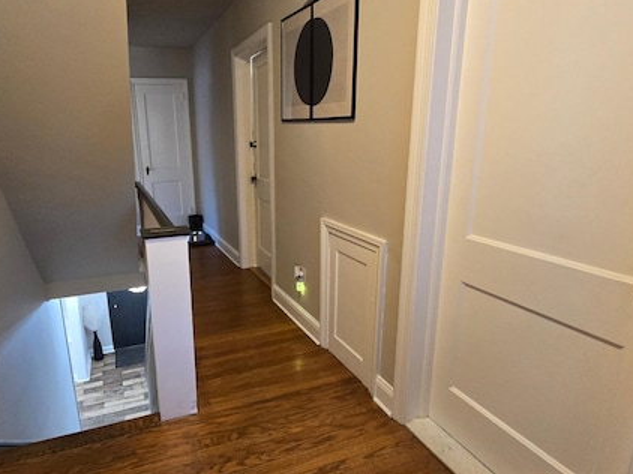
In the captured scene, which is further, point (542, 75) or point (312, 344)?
point (312, 344)

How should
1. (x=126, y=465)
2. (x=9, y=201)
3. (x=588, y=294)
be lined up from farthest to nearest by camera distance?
(x=9, y=201)
(x=126, y=465)
(x=588, y=294)

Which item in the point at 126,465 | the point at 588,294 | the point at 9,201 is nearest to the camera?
the point at 588,294

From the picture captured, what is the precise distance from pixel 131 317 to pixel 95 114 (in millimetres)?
4343

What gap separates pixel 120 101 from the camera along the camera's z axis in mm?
2135

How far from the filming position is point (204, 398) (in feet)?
6.37

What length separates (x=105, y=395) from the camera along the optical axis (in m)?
4.90

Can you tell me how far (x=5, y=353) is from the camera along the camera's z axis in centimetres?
209

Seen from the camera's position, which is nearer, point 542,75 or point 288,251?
point 542,75

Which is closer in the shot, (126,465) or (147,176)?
(126,465)

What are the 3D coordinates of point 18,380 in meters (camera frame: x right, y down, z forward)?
(-2.00, 0.96, 2.29)

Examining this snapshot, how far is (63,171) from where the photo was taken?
91.4 inches

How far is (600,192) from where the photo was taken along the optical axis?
1.20m

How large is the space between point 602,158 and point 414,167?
567 mm

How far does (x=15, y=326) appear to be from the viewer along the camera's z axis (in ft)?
7.61

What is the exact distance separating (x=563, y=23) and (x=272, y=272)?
2.40m

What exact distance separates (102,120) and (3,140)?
0.56m

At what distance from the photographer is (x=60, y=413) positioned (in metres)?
3.41

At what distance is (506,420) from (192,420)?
131cm

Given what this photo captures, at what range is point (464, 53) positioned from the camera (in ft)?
4.95

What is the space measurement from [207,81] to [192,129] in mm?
968

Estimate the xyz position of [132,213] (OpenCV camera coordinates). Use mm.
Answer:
(-1546, -193, 3000)

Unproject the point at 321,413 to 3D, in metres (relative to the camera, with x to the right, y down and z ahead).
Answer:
(0.00, 0.85, 1.90)
